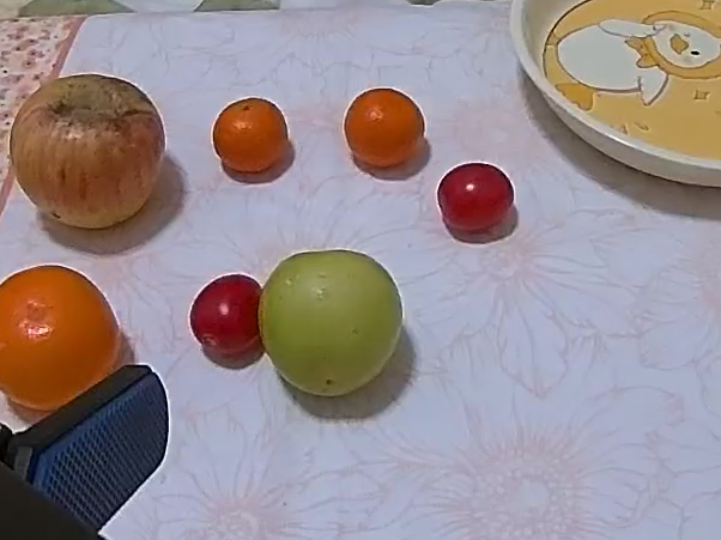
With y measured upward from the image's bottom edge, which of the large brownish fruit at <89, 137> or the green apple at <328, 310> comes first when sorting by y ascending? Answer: the green apple
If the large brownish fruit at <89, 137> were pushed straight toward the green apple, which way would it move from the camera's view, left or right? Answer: right
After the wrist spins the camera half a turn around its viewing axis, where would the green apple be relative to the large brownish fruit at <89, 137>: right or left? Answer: left
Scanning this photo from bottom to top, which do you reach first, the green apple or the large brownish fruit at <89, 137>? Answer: the green apple
